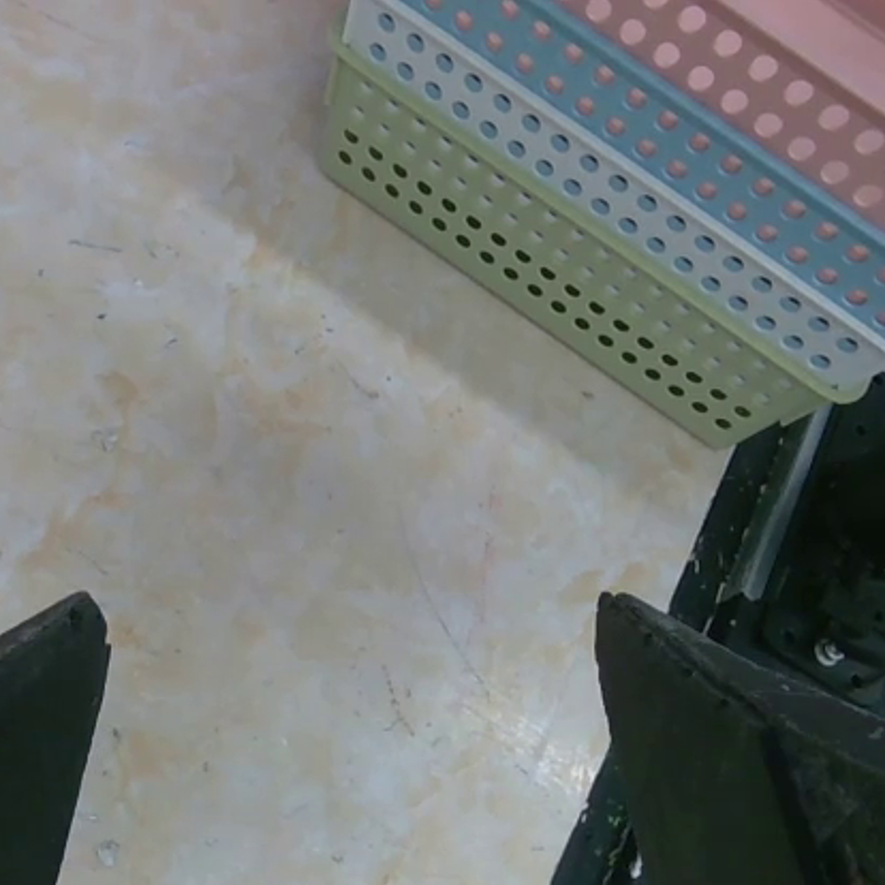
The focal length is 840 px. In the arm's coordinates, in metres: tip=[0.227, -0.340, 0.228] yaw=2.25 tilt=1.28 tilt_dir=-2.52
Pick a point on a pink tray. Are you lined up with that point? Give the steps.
Pink tray: pixel (875, 144)
Spot straight below the gripper: (253, 753)
Offset right in the picture ≈ 0.190 m
Offset up in the picture ≈ 0.188 m
Picture right, in the arm's axes = (cos(yaw), sin(yaw)) = (cos(2.25), sin(2.25)) = (-0.628, 0.778)
Picture up, in the arm's axes = (-sin(yaw), cos(yaw)) = (-0.778, -0.628)
Move = offset right × picture right + offset up × picture up = 0.190 × (-0.628, 0.778) + 0.188 × (-0.778, -0.628) = (-0.266, 0.030) m
New position = tip + move = (0.227, -0.340) + (-0.266, 0.030) = (-0.039, -0.310) m
Length of the move = √((-0.266)² + 0.030²) = 0.268 m
Lined up (within 0.02 m)? 0.268 ≥ 0.02, so no
